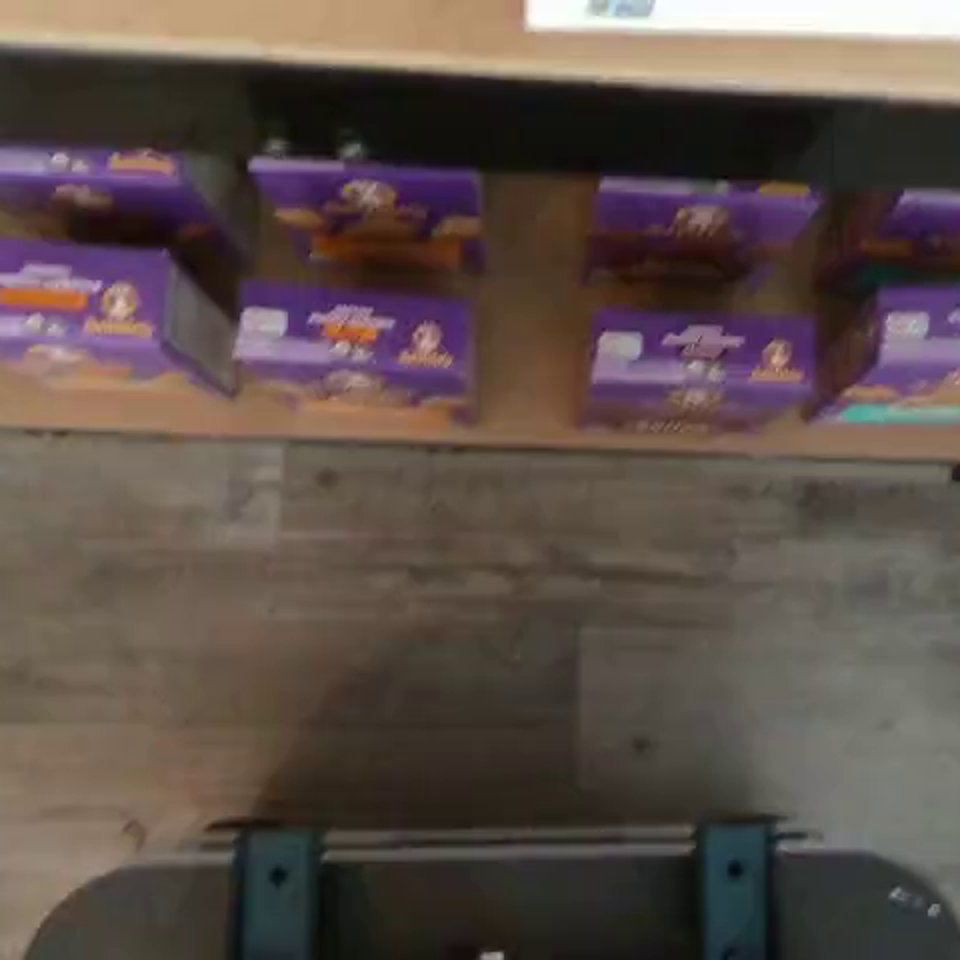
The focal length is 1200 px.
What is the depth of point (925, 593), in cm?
101.5
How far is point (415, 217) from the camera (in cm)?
81.3
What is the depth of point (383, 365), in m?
0.73
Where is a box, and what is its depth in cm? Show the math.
Position in the image: (669, 371)
Edges: (590, 369), (812, 377)
Size in pixels = sqrt((812 - 590)^2 + (377 - 369)^2) = 222 px
Physical size ≈ 13.7 cm
Distance from the camera = focal length * physical size / size in pixels = 1200 * 13.7 / 222 = 74.1 cm
